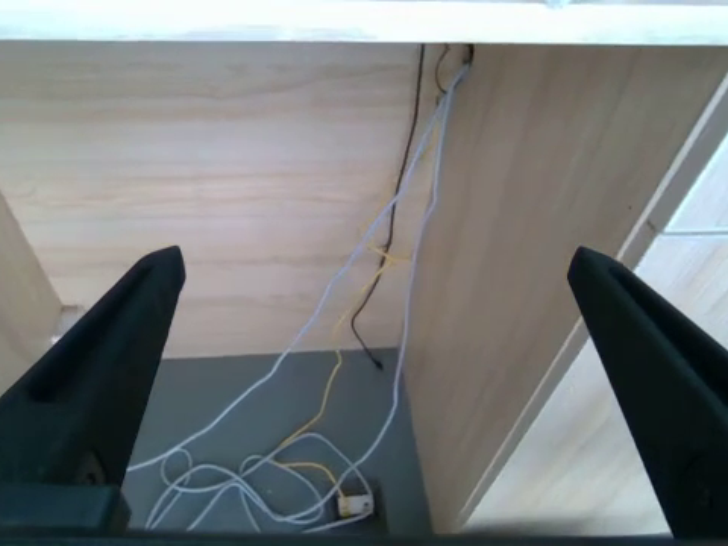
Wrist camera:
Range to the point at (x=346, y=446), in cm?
104.2
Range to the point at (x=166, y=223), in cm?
87.7
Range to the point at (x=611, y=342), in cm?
11.6
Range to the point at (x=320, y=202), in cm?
88.3
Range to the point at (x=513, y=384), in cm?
59.6
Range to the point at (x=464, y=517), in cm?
77.5
